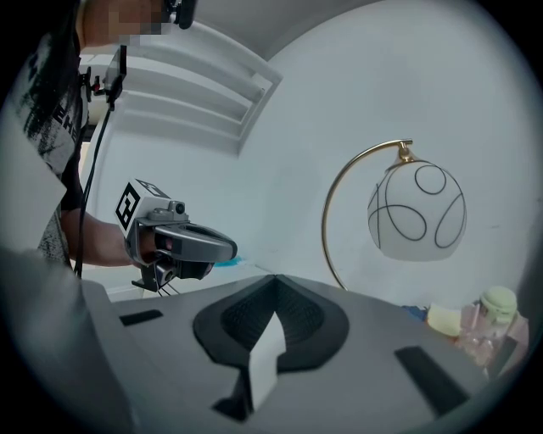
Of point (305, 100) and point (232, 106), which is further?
point (232, 106)

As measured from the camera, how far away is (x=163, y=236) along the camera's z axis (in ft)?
0.418

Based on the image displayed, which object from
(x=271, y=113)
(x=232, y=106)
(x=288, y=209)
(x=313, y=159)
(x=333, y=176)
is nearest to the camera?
(x=333, y=176)

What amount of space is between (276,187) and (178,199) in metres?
0.593

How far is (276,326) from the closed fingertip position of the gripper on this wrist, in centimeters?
30.6

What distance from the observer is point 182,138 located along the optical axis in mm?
679

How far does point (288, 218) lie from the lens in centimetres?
59.1

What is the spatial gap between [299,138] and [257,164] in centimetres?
31.7

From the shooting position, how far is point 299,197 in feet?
1.805

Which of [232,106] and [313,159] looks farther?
[232,106]

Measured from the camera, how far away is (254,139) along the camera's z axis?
31.76 inches

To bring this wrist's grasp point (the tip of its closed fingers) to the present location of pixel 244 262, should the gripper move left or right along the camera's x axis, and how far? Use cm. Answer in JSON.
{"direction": "left", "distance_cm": 18.6}

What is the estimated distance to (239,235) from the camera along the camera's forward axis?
894mm

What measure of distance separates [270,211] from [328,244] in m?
0.348

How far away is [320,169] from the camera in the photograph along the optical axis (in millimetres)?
481

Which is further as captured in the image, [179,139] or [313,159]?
[179,139]

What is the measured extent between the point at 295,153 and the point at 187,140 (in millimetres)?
739

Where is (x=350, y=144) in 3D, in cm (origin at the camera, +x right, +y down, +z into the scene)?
(27.9, -25.8, 39.1)

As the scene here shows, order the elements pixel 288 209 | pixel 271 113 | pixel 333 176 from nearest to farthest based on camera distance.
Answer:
1. pixel 333 176
2. pixel 288 209
3. pixel 271 113

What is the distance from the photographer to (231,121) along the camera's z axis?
92.9 centimetres

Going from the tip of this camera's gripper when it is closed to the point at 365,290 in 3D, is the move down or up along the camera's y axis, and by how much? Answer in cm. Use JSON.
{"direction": "down", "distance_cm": 20.1}

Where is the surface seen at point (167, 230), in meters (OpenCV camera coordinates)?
(-0.128, 0.018, 0.128)

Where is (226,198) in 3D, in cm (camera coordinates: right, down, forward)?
(-34.8, -12.0, 89.2)

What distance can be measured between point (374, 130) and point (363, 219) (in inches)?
12.50

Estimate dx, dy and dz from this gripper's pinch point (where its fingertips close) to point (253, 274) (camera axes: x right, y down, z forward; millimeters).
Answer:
(-104, 263, 539)

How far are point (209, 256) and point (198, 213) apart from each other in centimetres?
74.2

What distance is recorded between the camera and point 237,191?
93.7cm
